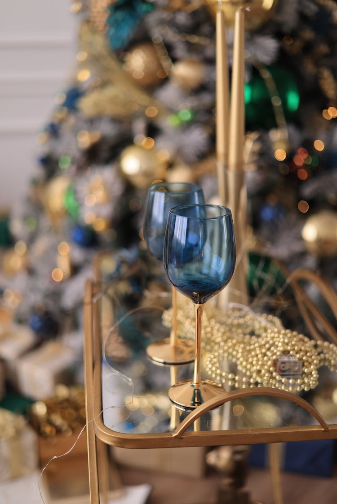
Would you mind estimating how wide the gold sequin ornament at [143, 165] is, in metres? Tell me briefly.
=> To grasp the gold sequin ornament at [143, 165], the gripper must open about 0.09 m.
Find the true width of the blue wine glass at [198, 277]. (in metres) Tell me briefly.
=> The blue wine glass at [198, 277] is roughly 0.08 m across.
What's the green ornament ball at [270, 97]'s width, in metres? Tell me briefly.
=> The estimated width of the green ornament ball at [270, 97] is 0.13 m.
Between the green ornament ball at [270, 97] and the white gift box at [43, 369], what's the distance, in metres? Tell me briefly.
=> Straight-line distance, the green ornament ball at [270, 97] to the white gift box at [43, 369]: 0.70 m.
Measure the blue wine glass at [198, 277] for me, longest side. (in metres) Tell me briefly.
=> Along its longest axis, the blue wine glass at [198, 277] measures 0.25 m.
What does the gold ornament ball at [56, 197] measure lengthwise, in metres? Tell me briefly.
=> The overall length of the gold ornament ball at [56, 197] works out to 0.10 m.
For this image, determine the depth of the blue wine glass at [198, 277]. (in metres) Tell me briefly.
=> The z-distance from the camera to the blue wine glass at [198, 277] is 0.98 m.
